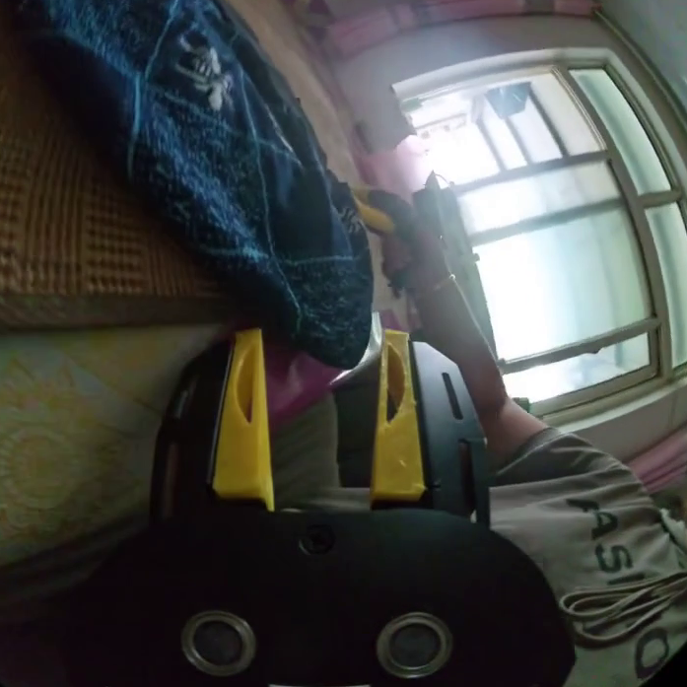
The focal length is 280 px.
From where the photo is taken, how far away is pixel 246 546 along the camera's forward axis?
0.046m

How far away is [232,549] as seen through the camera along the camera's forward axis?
0.044 m

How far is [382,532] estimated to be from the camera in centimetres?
5.0

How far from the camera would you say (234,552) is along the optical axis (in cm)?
4.4

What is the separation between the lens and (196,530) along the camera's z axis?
0.047 m

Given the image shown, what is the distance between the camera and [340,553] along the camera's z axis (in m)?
0.046
